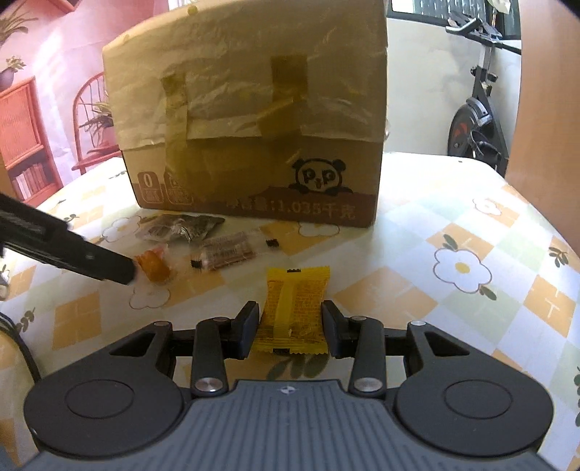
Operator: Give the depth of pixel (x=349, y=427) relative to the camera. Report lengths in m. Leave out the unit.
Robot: 0.042
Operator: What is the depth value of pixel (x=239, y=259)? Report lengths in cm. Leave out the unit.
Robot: 21.7
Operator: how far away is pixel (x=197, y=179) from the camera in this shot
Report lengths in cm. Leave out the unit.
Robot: 24.3
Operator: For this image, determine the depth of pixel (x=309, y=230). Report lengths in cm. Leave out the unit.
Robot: 24.8
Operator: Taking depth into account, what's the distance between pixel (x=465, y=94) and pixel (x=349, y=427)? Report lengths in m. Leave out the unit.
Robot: 1.770
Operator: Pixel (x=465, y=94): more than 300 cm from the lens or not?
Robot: No
